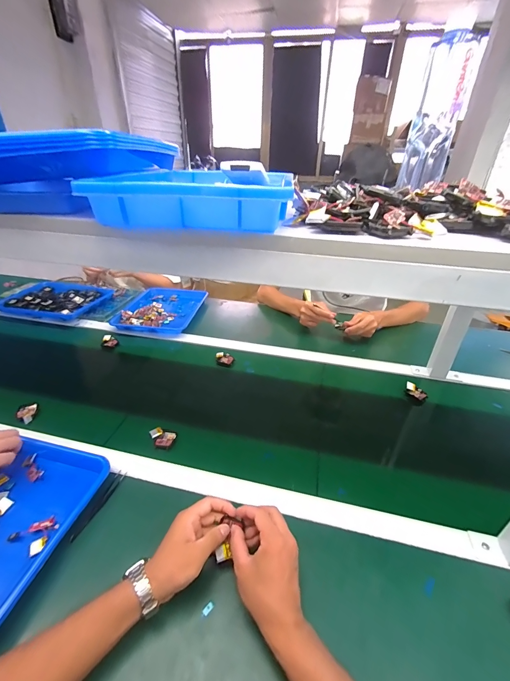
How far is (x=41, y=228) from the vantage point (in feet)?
1.186

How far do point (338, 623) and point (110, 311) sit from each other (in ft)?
3.242

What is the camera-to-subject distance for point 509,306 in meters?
0.296

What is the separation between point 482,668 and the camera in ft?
1.138

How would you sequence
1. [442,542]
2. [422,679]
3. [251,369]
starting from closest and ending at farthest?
[422,679] < [442,542] < [251,369]

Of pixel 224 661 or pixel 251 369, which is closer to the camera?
pixel 224 661

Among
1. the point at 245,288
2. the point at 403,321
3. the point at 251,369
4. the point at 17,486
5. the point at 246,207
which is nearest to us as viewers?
the point at 246,207

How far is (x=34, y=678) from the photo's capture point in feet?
0.950

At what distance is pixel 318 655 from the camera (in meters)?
0.301

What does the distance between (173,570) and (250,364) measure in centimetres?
51.2

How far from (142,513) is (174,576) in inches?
7.10

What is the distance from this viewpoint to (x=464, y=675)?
342mm

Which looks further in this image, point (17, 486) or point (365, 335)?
point (365, 335)

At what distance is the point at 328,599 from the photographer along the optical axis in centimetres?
39.5

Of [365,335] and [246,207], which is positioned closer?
[246,207]

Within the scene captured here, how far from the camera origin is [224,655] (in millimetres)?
345

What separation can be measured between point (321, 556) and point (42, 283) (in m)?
1.268

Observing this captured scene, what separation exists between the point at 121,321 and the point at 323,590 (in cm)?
83.2

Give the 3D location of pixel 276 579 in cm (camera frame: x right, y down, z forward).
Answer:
(2.4, 26.6, 33.9)

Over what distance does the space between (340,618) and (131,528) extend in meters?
0.328

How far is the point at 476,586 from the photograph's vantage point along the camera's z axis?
39.5cm

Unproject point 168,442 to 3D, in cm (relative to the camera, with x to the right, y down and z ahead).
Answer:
(-16.6, 19.5, 58.3)

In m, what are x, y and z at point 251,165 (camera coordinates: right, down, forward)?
(-0.004, -0.211, 0.367)
